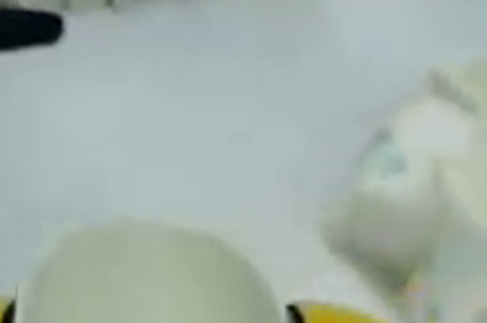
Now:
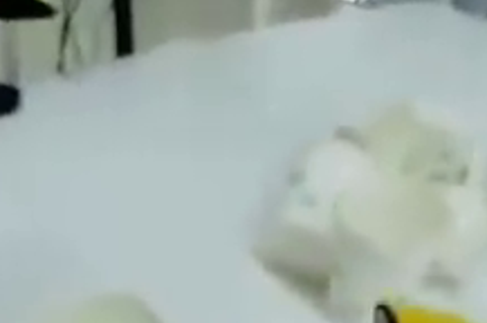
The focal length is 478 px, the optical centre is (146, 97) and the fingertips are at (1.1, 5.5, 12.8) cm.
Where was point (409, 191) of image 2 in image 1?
out of view
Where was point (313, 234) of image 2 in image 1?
[399, 209]
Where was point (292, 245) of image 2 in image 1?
[371, 220]
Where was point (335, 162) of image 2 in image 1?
[430, 122]
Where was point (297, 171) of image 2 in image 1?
[383, 129]
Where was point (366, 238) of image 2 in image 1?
[471, 220]
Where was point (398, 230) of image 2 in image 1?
out of view
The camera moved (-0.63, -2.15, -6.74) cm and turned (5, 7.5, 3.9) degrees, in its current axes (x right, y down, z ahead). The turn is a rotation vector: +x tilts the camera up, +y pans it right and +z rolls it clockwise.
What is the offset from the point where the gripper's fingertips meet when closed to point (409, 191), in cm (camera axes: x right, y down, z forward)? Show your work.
In image 1: out of view, so can't triangulate
Depth ≈ 25.3 cm
Right of the camera ≈ 15.8 cm
Down from the camera ≈ 5.7 cm
From the fingertips = (right, down, depth) - fingertips = (15.8, 5.7, 25.3) - (1.1, 5.5, 12.8) = (14.7, 0.2, 12.5) cm
Between the fingers? no
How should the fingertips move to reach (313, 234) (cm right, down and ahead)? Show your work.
In image 1: (399, 209)
Lens distortion: too large to triangulate
Depth ≈ 27.7 cm
Right of the camera ≈ 10.4 cm
Down from the camera ≈ 8.6 cm
From the fingertips = (right, down, depth) - fingertips = (10.4, 8.6, 27.7) - (1.1, 5.5, 12.8) = (9.3, 3.1, 14.9) cm
Between the fingers? no
